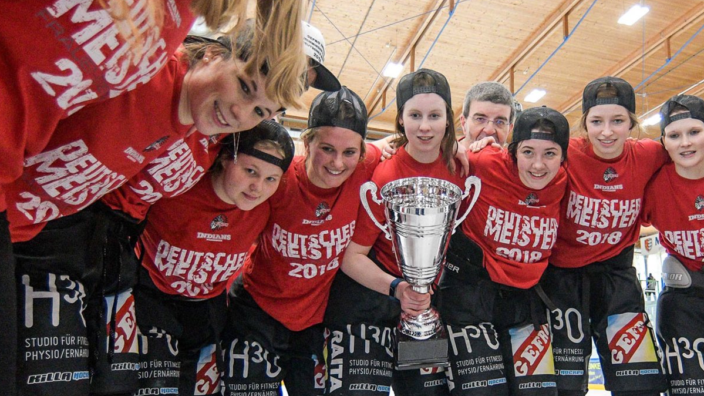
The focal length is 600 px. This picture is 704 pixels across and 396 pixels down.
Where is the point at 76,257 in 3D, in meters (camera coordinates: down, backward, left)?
(0.17, -1.94, 0.80)

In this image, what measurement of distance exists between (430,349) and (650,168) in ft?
4.57

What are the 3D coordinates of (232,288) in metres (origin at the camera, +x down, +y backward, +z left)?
(0.41, -2.95, 0.54)

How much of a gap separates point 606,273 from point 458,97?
879 centimetres

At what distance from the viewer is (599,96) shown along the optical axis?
8.75 ft

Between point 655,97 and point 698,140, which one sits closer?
point 698,140

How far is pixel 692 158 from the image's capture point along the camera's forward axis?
253cm

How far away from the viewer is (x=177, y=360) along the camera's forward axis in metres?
2.65

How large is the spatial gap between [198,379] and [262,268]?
1.71 feet

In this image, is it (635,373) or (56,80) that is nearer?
(56,80)

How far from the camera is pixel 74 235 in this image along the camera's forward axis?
1956 millimetres

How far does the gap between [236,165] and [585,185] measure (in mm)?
1543

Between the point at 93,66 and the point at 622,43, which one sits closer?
the point at 93,66

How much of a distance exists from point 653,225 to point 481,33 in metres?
6.67

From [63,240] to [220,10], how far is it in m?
1.10

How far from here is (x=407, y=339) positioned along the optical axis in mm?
2477

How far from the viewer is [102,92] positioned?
1.06 meters

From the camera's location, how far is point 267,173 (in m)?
2.40

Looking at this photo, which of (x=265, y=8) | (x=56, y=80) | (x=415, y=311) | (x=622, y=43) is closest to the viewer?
(x=56, y=80)

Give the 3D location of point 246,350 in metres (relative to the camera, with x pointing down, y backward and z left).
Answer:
(0.64, -2.74, 0.43)

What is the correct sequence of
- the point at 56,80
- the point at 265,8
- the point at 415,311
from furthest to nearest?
1. the point at 415,311
2. the point at 265,8
3. the point at 56,80

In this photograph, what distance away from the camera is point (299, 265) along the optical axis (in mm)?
2638

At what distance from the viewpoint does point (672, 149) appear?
2600 millimetres
